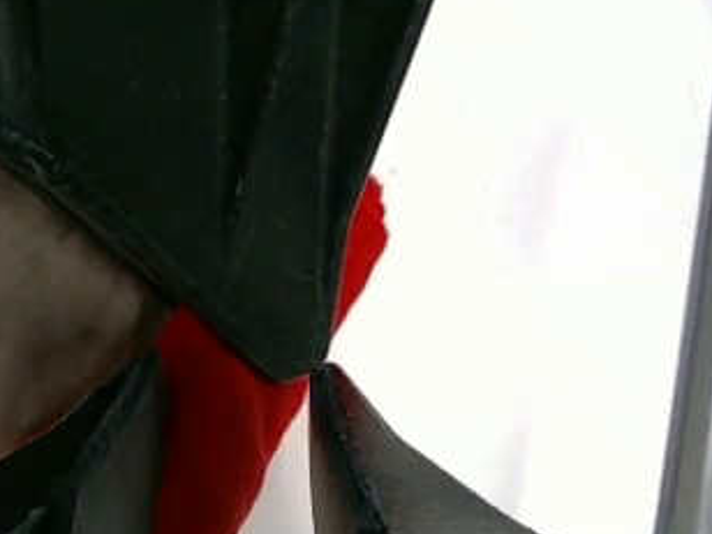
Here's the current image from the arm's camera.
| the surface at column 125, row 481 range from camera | 12.1 centimeters |
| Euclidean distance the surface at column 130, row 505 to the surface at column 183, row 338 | 3.5 centimeters |
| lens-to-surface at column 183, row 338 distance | 15.3 centimeters |
